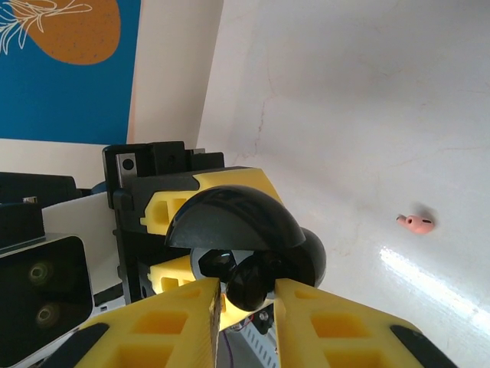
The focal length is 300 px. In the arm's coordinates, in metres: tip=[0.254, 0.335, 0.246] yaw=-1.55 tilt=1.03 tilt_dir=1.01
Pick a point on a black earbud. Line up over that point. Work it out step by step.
Black earbud: pixel (249, 285)
Spot straight below the gripper: (247, 291)
Error right in the image ≈ 0.003 m
Error up in the image ≈ 0.003 m
Image right, in the arm's axes = (cos(yaw), sin(yaw)) = (cos(-1.55), sin(-1.55)) = (0.021, -1.000)
Image up, in the arm's axes = (-sin(yaw), cos(yaw)) = (1.000, 0.021)
Move = error right × image right + error up × image up = 0.003 × (0.021, -1.000) + 0.003 × (1.000, 0.021) = (0.003, -0.003) m
Goal = tip + move = (0.254, 0.335) + (0.003, -0.003) = (0.257, 0.332) m
Length of the move = √(0.003² + (-0.003)²) = 0.004 m
Lined up before the move (within 0.02 m)? 0.004 < 0.02, so yes
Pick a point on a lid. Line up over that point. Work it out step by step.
Lid: pixel (230, 218)
Spot straight below the gripper: (247, 291)
Error right in the image ≈ 0.003 m
Error up in the image ≈ 0.024 m
Image right, in the arm's axes = (cos(yaw), sin(yaw)) = (cos(-1.55), sin(-1.55)) = (0.021, -1.000)
Image up, in the arm's axes = (-sin(yaw), cos(yaw)) = (1.000, 0.021)
Move = error right × image right + error up × image up = 0.003 × (0.021, -1.000) + 0.024 × (1.000, 0.021) = (0.024, -0.002) m
Goal = tip + move = (0.254, 0.335) + (0.024, -0.002) = (0.278, 0.333) m
Length of the move = √(0.024² + (-0.002)²) = 0.024 m
Lined up before the move (within 0.02 m)? 0.024 ≥ 0.02, so no
